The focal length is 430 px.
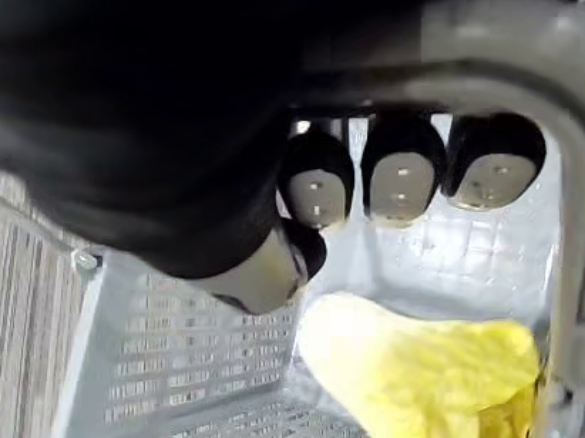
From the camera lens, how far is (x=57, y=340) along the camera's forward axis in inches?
30.10

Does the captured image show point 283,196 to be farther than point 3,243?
No

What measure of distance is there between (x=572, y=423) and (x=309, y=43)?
0.484 feet

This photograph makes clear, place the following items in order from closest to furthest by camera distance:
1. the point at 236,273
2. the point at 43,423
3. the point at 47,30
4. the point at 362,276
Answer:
the point at 47,30, the point at 236,273, the point at 362,276, the point at 43,423

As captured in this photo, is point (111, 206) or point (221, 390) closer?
point (111, 206)

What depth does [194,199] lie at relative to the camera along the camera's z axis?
6.4cm

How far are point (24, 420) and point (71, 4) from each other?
896mm

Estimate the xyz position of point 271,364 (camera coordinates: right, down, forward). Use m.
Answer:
(-0.019, 0.133, 0.388)

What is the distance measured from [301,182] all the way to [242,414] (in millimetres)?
299

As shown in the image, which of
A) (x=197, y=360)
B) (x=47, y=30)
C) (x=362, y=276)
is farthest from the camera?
(x=362, y=276)

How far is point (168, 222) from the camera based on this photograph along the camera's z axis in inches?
2.61

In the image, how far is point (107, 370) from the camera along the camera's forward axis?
270 mm

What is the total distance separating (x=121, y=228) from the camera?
0.217 feet

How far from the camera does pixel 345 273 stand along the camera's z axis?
44.6cm

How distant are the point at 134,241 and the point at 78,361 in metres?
0.233

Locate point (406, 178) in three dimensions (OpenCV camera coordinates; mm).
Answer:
(24, -9, 90)

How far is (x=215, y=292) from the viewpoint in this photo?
89 millimetres

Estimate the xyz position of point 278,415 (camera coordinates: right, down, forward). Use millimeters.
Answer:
(-11, 164, 352)

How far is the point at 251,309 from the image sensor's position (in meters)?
0.100

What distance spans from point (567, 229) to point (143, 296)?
0.866ft

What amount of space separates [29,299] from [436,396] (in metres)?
0.770

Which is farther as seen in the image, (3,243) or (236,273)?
(3,243)

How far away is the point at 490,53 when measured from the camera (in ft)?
0.170
